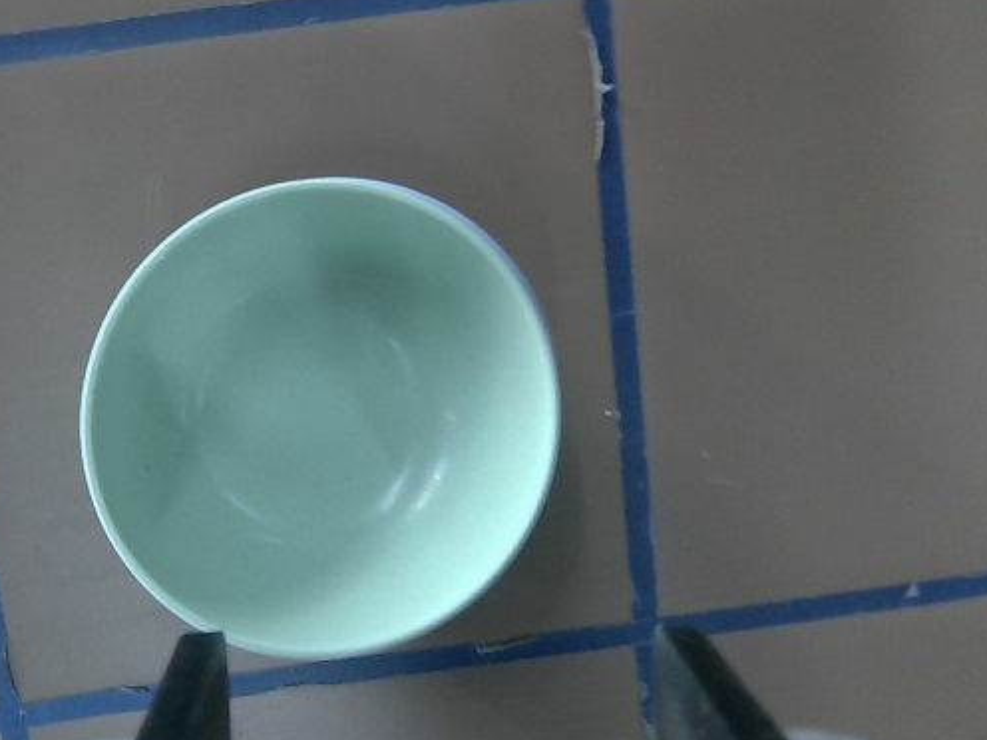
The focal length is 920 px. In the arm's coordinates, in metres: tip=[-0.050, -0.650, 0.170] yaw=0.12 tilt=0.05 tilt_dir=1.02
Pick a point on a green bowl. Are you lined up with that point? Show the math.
Green bowl: at (323, 384)
Going straight down, the gripper lands at: (389, 469)
Offset right in the image ≈ -0.023 m
Offset up in the image ≈ 0.030 m
Image right, in the arm's axes = (cos(yaw), sin(yaw)) = (cos(0.12), sin(0.12)) = (0.993, 0.120)
Image up, in the arm's axes = (-sin(yaw), cos(yaw)) = (-0.120, 0.993)
Move = offset right × image right + offset up × image up = -0.023 × (0.993, 0.120) + 0.030 × (-0.120, 0.993) = (-0.026, 0.027) m
Target = tip + move = (-0.050, -0.650) + (-0.026, 0.027) = (-0.076, -0.623) m
Distance to move = √((-0.026)² + 0.027²) = 0.037 m
Lined up (within 0.02 m)? 0.037 ≥ 0.02, so no
